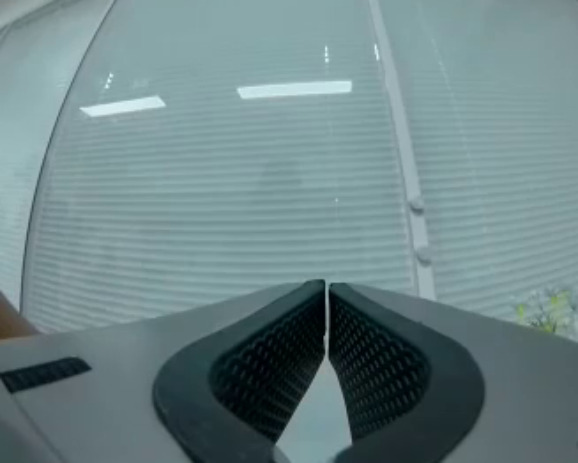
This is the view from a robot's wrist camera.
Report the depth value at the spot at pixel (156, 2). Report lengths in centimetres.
About 70.8 centimetres
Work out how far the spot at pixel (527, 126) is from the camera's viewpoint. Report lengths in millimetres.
About 485 millimetres
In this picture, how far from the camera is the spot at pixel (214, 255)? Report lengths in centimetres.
About 57.8 centimetres
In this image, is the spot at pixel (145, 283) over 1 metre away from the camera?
No
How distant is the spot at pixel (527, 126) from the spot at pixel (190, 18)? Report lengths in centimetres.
About 107.3 centimetres
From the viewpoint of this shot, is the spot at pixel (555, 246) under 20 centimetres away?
No
